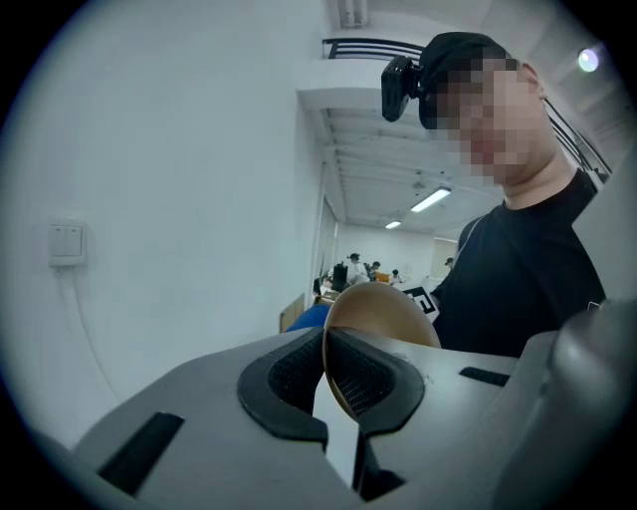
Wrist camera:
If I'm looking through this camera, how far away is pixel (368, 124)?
1.26 m
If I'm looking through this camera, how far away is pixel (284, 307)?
1.20 m
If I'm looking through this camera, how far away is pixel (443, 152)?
1.30 m
